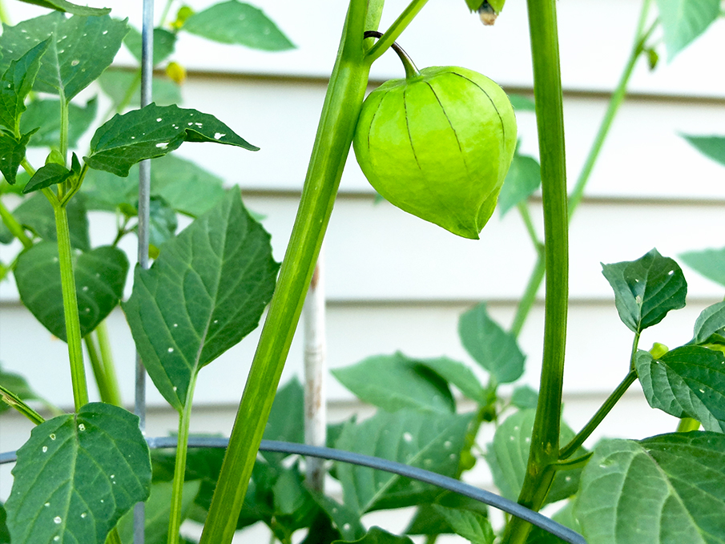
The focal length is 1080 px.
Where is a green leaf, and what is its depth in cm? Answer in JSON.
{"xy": [200, 296], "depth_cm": 30.6}
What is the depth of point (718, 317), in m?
0.263
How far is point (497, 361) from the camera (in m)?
0.445
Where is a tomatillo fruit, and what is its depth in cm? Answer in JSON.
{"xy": [438, 145], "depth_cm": 24.5}
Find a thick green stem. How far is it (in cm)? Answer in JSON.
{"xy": [70, 309], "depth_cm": 26.9}
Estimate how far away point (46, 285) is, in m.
0.331
